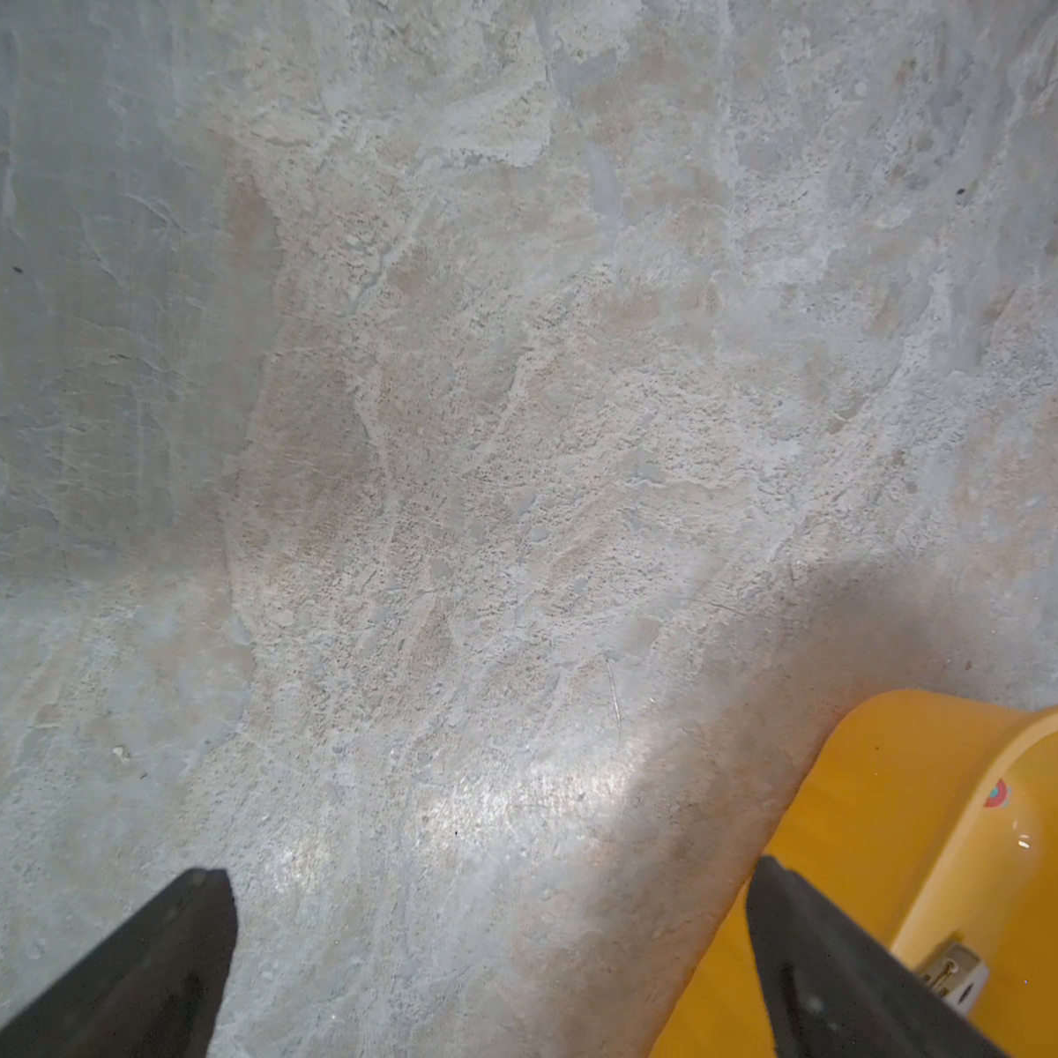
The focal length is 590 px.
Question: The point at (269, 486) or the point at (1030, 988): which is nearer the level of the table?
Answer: The point at (269, 486) is lower.

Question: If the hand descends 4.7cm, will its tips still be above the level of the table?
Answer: yes

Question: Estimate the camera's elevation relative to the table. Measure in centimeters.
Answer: The camera is at 18.7cm.

